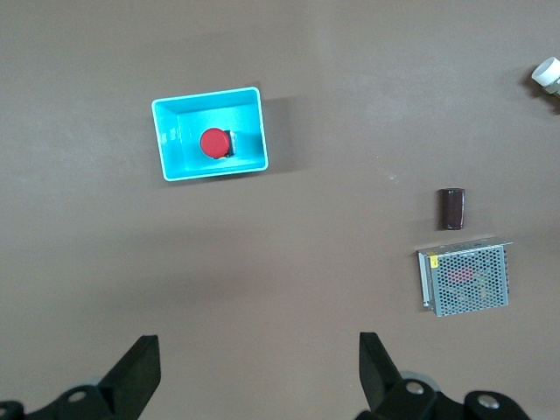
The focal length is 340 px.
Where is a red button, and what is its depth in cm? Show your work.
Pixel: (213, 143)
Edge pixels: (216, 128), (216, 158)
Apparent size = 158 - 128 = 30 px
True size ~ 3.9 cm
Depth = focal length * true size / apparent size = 340 * 3.9 / 30 = 44.2 cm
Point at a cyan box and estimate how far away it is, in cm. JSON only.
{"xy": [210, 94], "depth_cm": 43.9}
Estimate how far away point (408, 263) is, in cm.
54.3
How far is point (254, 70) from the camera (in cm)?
50.1
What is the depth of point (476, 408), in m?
0.09
